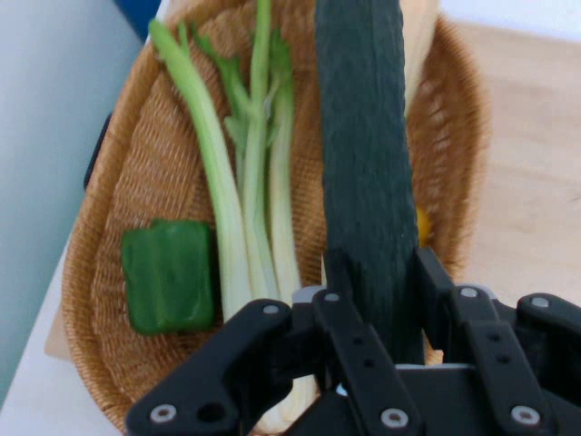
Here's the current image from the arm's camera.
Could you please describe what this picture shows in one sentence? A black gripper is holding a long dark green cucumber-like object above a brown basket containing green stalks and a green pepper-like item.
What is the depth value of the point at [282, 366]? 14.5 cm.
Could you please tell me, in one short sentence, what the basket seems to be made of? The basket seems to be made of woven wicker or a similar material.
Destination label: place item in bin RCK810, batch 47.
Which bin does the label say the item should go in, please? Bin RCK810
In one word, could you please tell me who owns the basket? Unknown
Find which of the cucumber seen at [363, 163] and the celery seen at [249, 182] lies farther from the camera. The celery.
